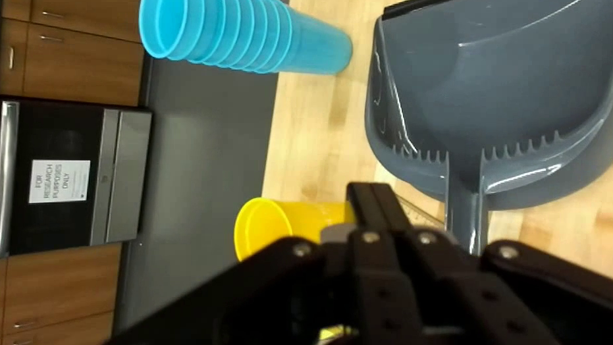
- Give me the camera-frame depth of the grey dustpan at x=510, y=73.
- 438 millimeters.
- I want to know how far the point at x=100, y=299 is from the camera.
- 2738 millimeters.
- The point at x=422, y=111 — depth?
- 498 millimeters.
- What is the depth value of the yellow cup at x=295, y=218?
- 480 millimeters.
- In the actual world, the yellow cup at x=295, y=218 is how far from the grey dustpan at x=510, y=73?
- 238 millimeters.
